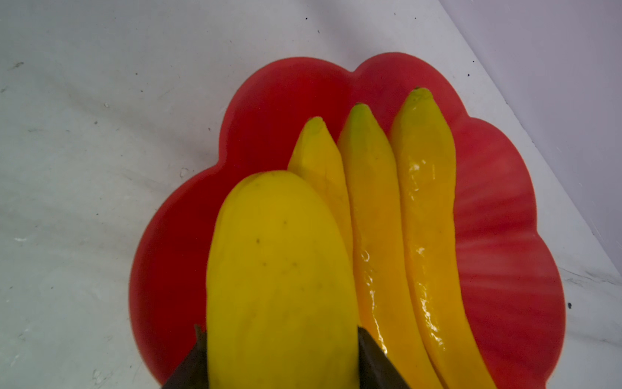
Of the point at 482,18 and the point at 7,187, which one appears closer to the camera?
the point at 7,187

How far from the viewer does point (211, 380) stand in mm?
68

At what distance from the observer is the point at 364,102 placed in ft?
0.485

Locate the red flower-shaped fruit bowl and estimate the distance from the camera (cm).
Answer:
(508, 251), 19.0 cm

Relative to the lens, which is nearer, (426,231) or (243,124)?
(243,124)

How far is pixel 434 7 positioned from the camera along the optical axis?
0.258 metres

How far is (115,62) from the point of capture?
13.9cm

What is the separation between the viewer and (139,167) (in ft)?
0.446

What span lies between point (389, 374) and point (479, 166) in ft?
0.537

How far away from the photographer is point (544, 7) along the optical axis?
24.7cm

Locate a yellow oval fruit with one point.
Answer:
[281,270]

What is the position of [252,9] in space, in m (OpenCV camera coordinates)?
(-0.043, -0.124, 0.179)

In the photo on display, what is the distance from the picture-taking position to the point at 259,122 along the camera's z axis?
12.2 cm

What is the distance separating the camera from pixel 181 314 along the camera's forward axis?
95mm

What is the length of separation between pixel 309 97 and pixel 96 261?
0.138 m

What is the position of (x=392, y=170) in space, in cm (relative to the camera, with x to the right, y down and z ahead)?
(3.8, -1.1, 12.6)

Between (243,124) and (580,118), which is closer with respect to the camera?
(243,124)

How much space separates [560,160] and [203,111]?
15.11 inches

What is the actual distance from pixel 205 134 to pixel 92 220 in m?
0.076
